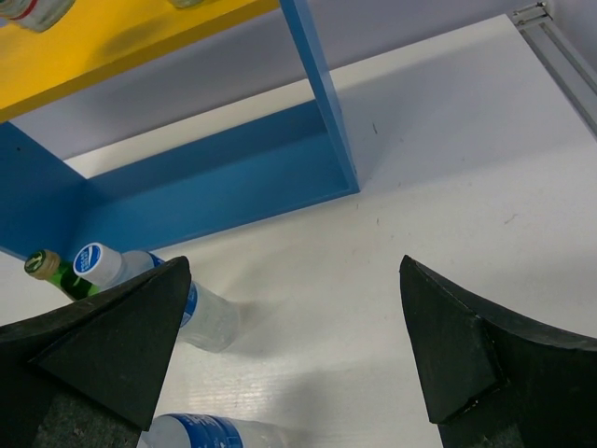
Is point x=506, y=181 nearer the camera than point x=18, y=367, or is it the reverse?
point x=18, y=367

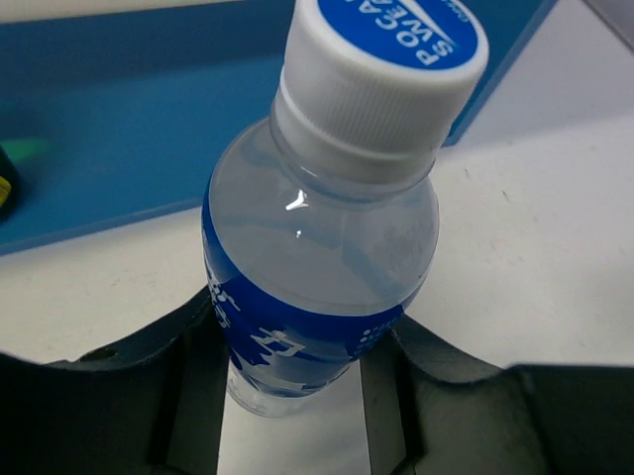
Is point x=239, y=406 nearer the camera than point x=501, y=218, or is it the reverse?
point x=239, y=406

